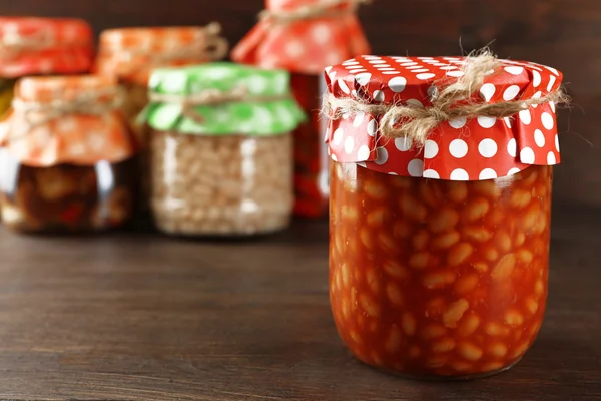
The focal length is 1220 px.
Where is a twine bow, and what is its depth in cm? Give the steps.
Position in the image: (441, 103)
Edges: (331, 117), (561, 89)
Size in pixels = √((561 − 331)² + (117 − 89)²) = 232 px
True size ≈ 8.2 cm
Distance from the camera = focal length × true size ÷ size in pixels = 1220 × 8.2 ÷ 232 = 43.1 cm
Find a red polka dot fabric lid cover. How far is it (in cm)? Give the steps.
Position in the image: (450, 136)
Edges: (332, 120), (556, 128)
Size in pixels = √((556 − 332)² + (128 − 120)²) = 224 px
True size ≈ 8.1 cm
Distance from the camera = focal length × true size ÷ size in pixels = 1220 × 8.1 ÷ 224 = 44.1 cm
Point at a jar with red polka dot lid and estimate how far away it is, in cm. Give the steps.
Position in the image: (440, 209)
Edges: (437, 377), (446, 58)
Size in pixels = √((446 − 437)² + (377 − 58)²) = 319 px
True size ≈ 11.8 cm
Distance from the camera = focal length × true size ÷ size in pixels = 1220 × 11.8 ÷ 319 = 45.1 cm
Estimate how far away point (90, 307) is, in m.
0.57
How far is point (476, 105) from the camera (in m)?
0.43
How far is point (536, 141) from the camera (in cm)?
44.8
